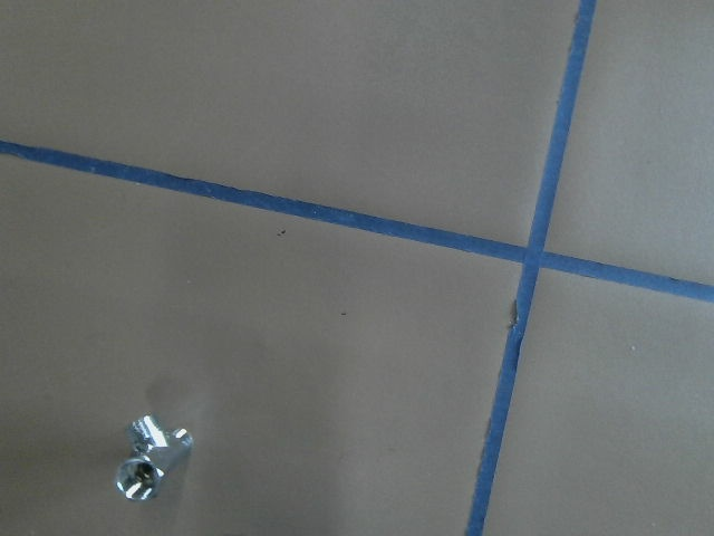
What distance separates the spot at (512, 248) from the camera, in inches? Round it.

13 in

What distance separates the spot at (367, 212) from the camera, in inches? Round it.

13 in

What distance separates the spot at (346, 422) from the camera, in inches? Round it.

13 in

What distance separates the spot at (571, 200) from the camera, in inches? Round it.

13 in

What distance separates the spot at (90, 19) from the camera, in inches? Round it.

13 in

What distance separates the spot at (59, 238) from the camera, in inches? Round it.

13 in

